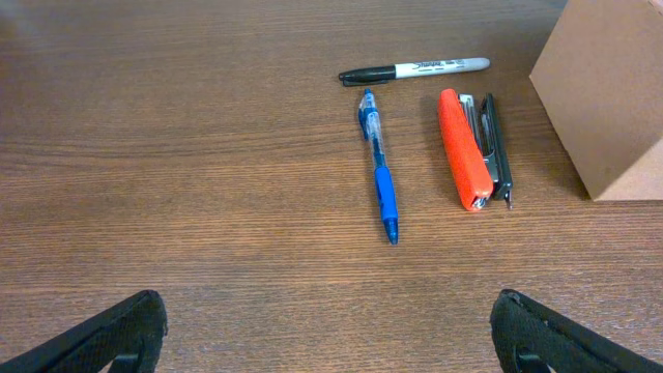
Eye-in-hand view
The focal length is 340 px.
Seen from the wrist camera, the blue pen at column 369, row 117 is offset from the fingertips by 3 centimetres right.
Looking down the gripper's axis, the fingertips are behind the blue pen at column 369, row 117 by 20 centimetres.
